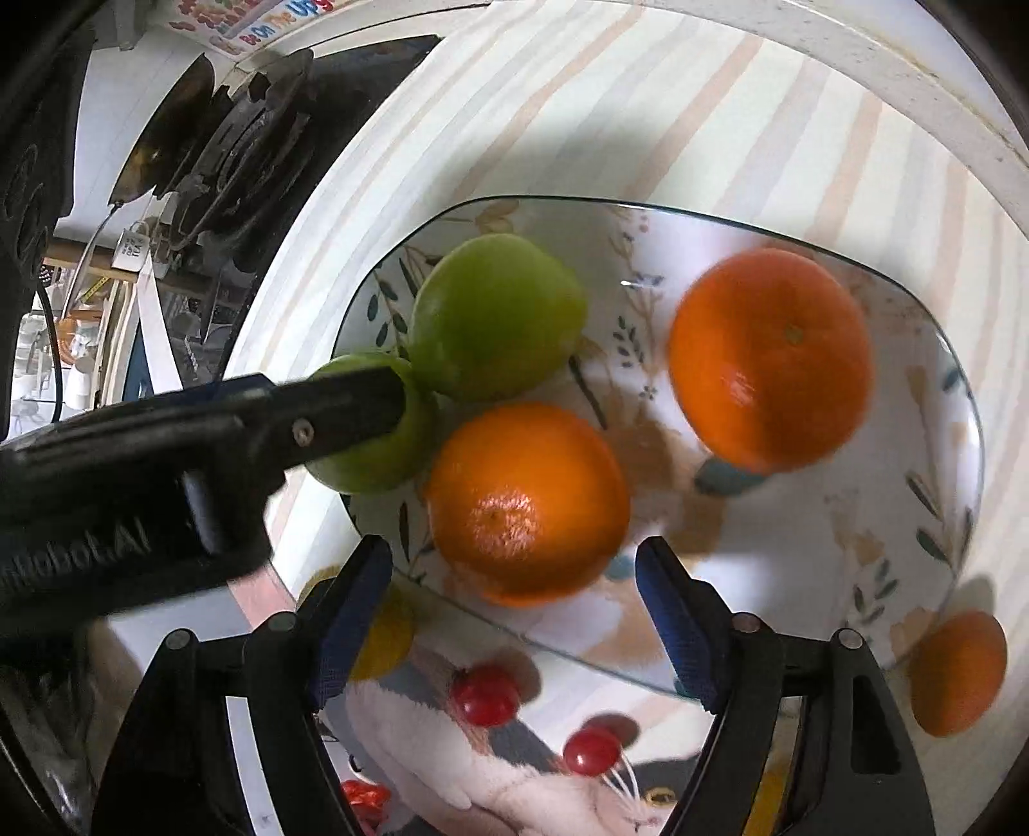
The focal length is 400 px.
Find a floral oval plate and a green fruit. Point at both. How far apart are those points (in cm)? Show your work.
Floral oval plate: pixel (773, 544), depth ≈ 11.6 cm
Green fruit: pixel (498, 318), depth ≈ 10.9 cm
Gap in the image plane ≈ 12.1 cm
Depth gap = 11.6 − 10.9 = 0.7 cm
Total distance = √(gap in the image plane² + depth gap²) = √(12.1² + 0.7²) = 12.1 cm
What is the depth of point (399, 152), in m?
0.202
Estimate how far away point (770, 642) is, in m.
0.061
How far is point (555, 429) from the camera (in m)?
0.109
